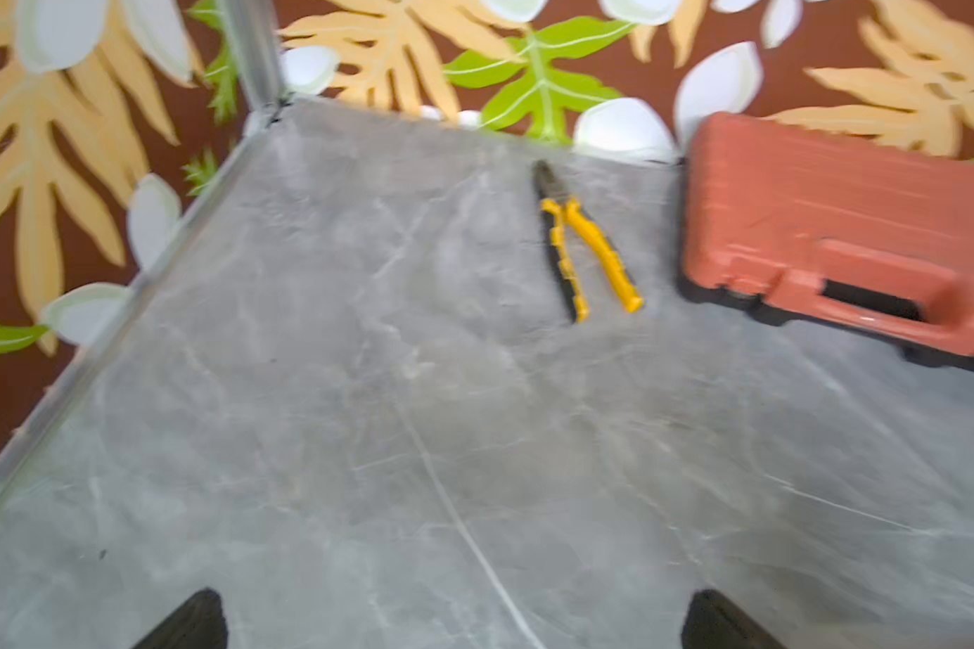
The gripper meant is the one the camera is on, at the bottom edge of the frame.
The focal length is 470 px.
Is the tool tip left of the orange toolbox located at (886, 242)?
Yes
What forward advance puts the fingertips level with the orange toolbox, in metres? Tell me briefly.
0.296 m forward.
